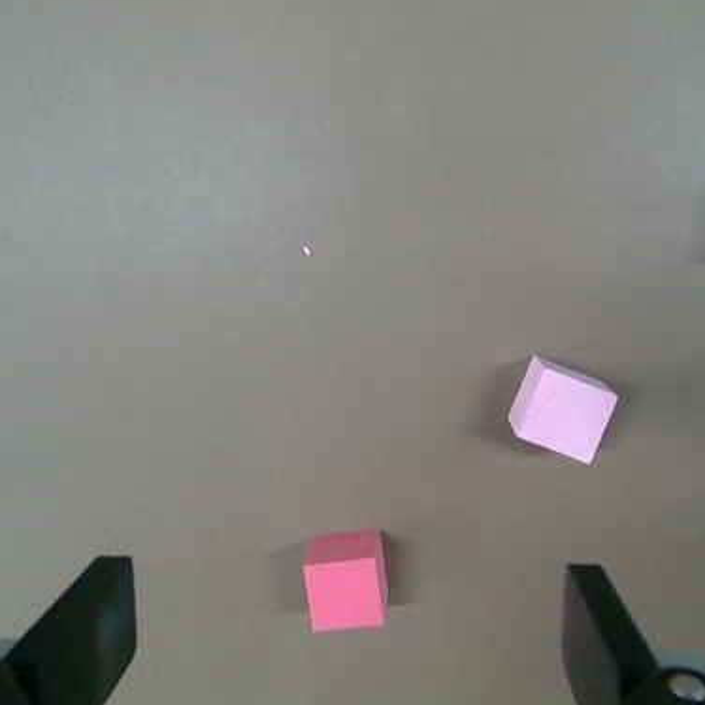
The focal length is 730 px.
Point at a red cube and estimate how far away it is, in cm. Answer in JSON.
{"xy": [344, 581], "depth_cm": 60.1}
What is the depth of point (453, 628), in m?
0.666
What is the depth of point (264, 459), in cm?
64.7
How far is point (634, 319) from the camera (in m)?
0.622
